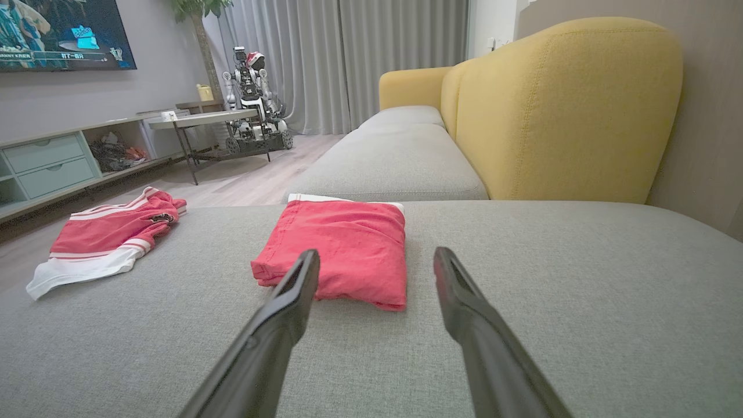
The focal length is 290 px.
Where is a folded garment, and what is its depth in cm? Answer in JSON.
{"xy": [377, 254], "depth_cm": 28.2}
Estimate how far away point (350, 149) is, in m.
1.059
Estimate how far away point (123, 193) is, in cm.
207.2
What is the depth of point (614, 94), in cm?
50.3
